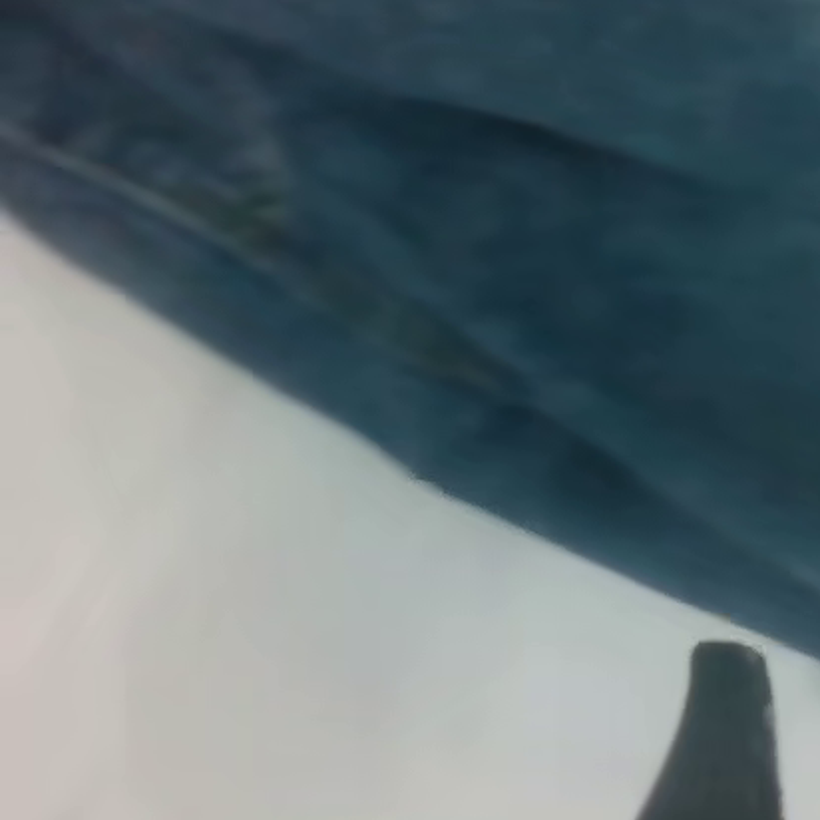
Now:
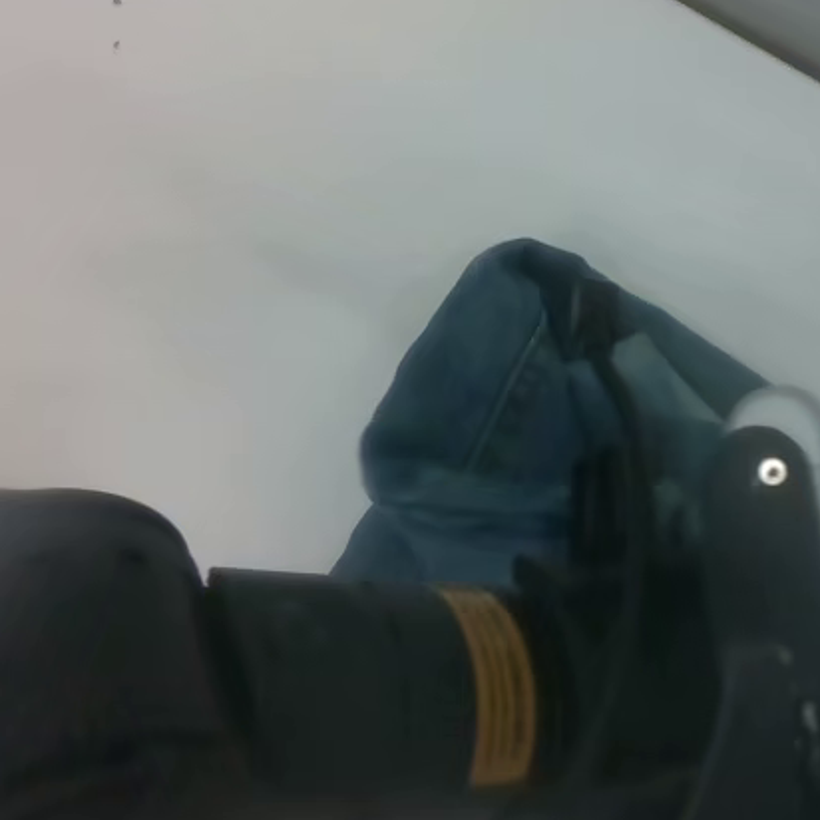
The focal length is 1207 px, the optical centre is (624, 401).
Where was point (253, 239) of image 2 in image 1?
out of view
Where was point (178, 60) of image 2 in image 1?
out of view
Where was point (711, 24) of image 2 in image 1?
out of view
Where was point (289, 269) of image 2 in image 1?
out of view
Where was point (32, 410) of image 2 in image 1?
out of view
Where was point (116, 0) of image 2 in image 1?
out of view
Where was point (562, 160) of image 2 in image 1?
out of view
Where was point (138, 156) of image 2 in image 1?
out of view
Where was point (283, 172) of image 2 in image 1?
out of view
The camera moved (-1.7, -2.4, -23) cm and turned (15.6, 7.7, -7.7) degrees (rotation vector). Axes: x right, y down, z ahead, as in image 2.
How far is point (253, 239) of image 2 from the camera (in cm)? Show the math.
In image 1: out of view, so can't triangulate
Depth by eye ~ 58.2 cm
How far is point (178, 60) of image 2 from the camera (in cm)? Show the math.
In image 1: out of view, so can't triangulate
Depth by eye ~ 61.6 cm
